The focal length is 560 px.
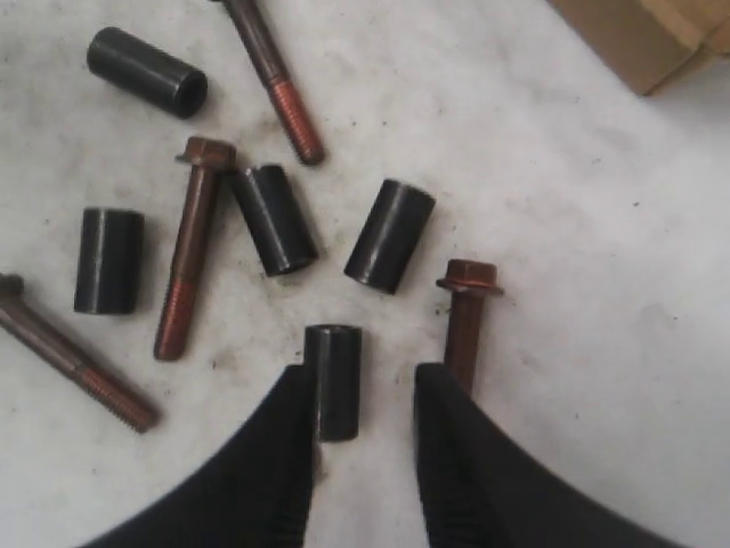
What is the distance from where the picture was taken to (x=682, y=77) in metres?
0.180

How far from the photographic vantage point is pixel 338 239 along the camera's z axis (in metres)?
0.184

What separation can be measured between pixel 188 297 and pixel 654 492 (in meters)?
0.156

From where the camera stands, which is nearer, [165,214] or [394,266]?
[394,266]

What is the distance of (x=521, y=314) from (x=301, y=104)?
3.87 inches

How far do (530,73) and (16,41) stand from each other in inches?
7.01

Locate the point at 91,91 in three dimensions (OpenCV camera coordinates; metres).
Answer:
(-0.094, -0.054, 0.194)

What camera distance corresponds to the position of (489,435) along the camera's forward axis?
0.087m

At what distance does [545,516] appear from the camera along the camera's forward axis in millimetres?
66

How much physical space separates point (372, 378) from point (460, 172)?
2.86 inches

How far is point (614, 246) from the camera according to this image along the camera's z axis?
0.582 feet

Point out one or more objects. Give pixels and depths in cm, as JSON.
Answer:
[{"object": "loose bolt", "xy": [467, 314], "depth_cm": 16.9}, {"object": "black sleeve", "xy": [332, 380], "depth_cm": 16.7}]

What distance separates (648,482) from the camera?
0.565 ft

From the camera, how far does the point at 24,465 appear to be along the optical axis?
0.613 ft

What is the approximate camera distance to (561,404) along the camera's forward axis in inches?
6.91

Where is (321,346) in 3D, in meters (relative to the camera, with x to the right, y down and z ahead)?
(-0.013, 0.030, 0.167)
